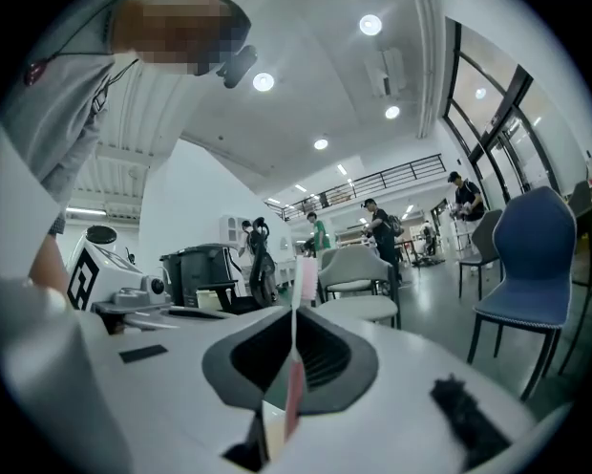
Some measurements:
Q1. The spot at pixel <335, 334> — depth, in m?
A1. 0.076

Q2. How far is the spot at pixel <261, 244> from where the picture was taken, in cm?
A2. 103.2

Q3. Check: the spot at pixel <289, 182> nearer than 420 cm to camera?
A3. No

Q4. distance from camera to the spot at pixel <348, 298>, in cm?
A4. 88.5

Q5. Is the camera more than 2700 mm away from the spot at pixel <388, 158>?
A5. Yes

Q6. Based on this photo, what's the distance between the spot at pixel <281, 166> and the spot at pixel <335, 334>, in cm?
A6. 794.4

